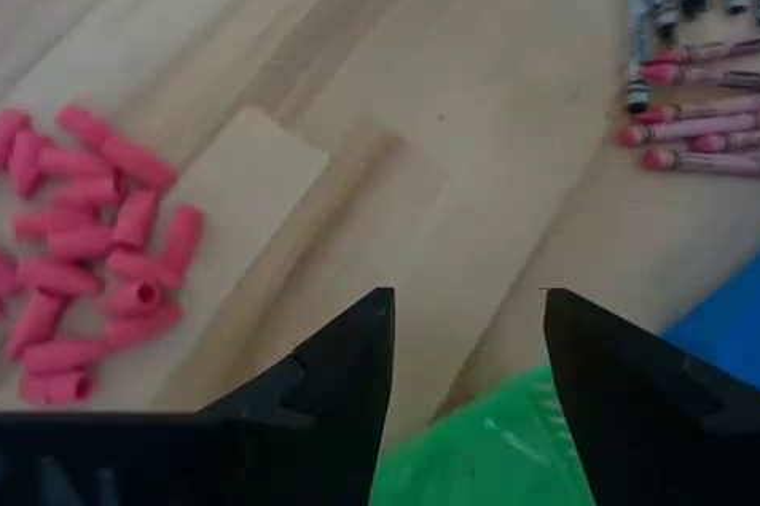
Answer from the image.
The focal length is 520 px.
I need to line up with the silvery-grey crayon at 666,19. How far sideways?
A. 10.6 cm to the right
B. 10.6 cm to the left
Answer:
A.
Looking at this frame, how far are the fingertips from the green tray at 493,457?
A. 19.0 cm
B. 7.1 cm
C. 31.1 cm
D. 11.6 cm
Answer:
D.
would 20 cm of forward travel leave the gripper short of the silvery-grey crayon at 666,19
A. Yes
B. No
Answer:
B.
